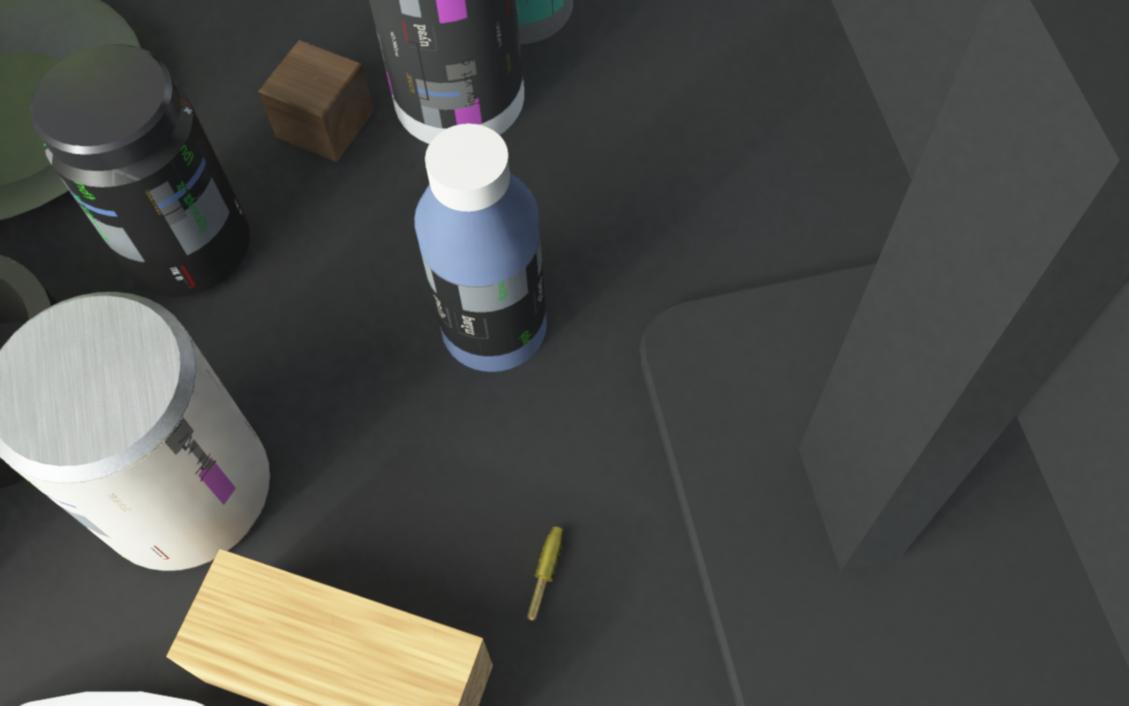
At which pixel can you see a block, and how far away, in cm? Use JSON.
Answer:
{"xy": [321, 644], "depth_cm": 40.6}

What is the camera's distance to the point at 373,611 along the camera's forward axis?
412 mm

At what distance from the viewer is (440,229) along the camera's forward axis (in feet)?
1.389

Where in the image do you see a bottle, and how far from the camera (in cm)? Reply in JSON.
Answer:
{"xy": [482, 251], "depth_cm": 42.5}

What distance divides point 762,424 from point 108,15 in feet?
1.320

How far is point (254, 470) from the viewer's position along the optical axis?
0.459 metres

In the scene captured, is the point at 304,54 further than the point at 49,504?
Yes

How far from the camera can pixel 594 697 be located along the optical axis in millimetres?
440

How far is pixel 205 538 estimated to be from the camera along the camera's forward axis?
1.464 ft

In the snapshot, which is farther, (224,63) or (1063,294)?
(224,63)

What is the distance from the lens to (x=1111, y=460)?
0.933 feet

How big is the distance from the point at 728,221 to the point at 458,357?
0.487 feet

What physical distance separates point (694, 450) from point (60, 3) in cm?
41.6

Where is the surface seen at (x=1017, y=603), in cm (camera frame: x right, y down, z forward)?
(18.0, 9.9, 44.3)

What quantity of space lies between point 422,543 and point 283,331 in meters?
0.125

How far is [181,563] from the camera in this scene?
457mm

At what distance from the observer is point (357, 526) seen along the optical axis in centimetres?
47.5

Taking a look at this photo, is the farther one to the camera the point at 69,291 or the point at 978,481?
the point at 69,291

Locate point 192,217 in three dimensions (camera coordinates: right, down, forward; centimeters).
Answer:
(-16.1, -5.8, 48.2)
